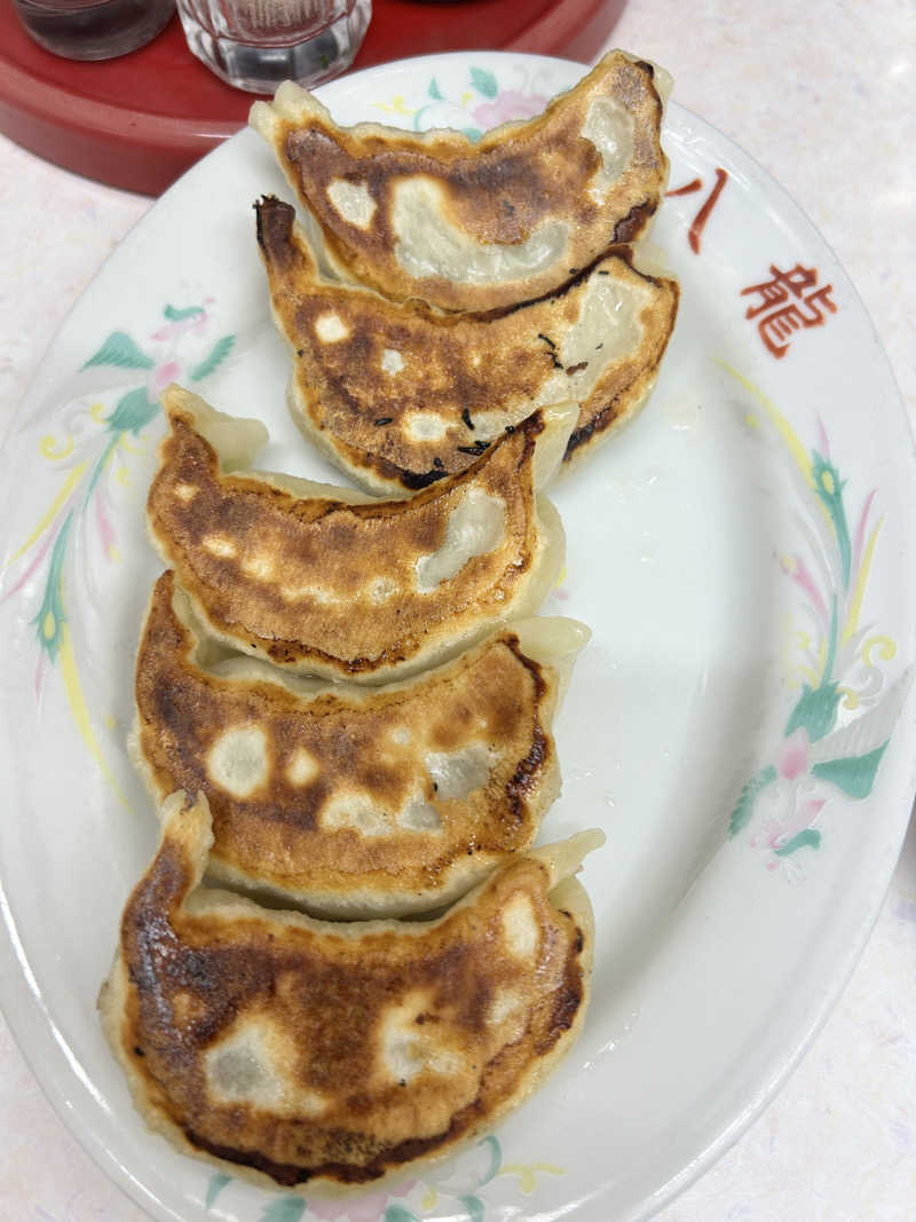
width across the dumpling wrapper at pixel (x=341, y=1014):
0.100 metres.
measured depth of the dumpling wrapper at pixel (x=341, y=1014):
0.363 metres.
